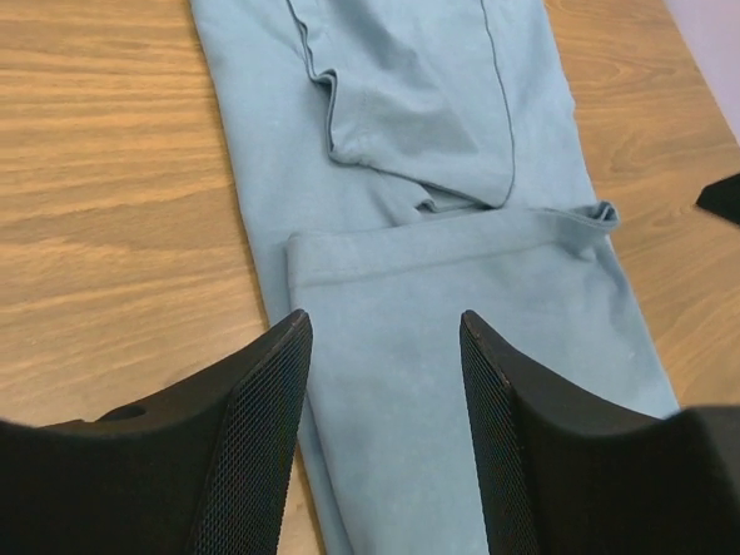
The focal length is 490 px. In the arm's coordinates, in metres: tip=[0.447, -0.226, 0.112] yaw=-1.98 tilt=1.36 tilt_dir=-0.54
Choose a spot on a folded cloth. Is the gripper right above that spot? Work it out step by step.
Folded cloth: at (426, 142)
Where the gripper would land: (288, 376)
Offset right in the image ~ 0.068 m
Offset up in the image ~ 0.150 m
Image right, in the arm's axes = (cos(yaw), sin(yaw)) = (cos(-1.98), sin(-1.98)) = (-0.398, -0.917)
Image up, in the arm's axes = (-sin(yaw), cos(yaw)) = (0.917, -0.398)
Move = offset right * image right + offset up * image up = 0.068 * (-0.398, -0.917) + 0.150 * (0.917, -0.398) = (0.110, -0.122) m
Target = tip + move = (0.447, -0.226) + (0.110, -0.122) = (0.557, -0.348) m
Distance to move = sqrt(0.110**2 + (-0.122)**2) = 0.164 m
Lined up (within 0.02 m)? 0.164 >= 0.02, so no
